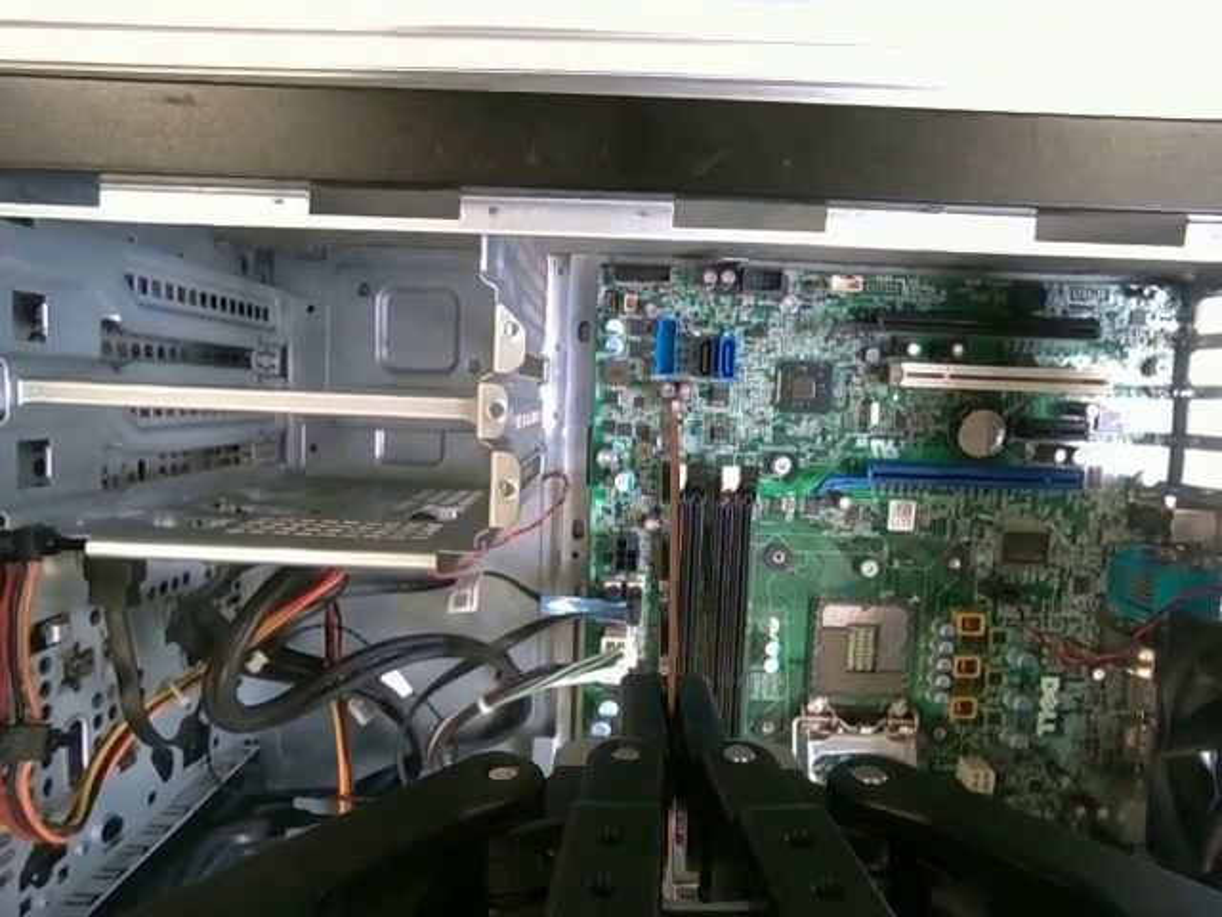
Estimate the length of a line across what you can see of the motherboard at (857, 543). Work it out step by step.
Physical size ~ 23.0 cm
Endpoints: (590, 527), (1161, 563)
Size in pixels = sqrt((1161 - 590)**2 + (563 - 527)**2) = 572 px
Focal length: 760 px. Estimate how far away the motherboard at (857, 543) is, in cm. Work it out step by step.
Distance = focal length * physical size / size in pixels = 760 * 23.0 / 572 = 30.6 cm
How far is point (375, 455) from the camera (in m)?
0.328
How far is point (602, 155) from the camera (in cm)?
15.1
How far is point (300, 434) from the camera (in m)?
0.326
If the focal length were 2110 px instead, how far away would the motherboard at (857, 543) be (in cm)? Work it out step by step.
Distance = focal length * physical size / size in pixels = 2110 * 23.0 / 572 = 84.8 cm
